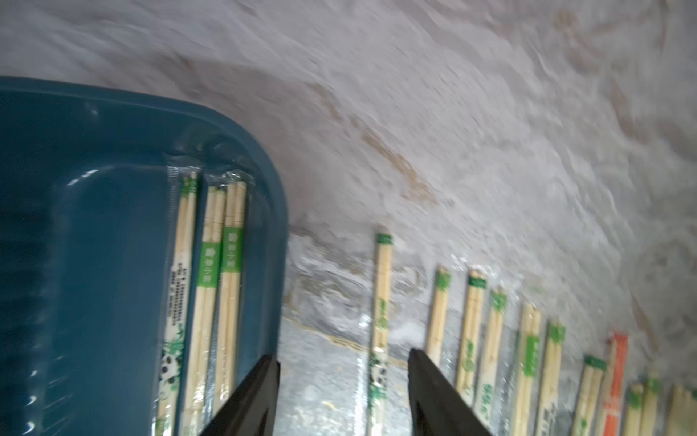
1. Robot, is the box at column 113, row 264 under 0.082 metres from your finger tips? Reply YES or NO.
NO.
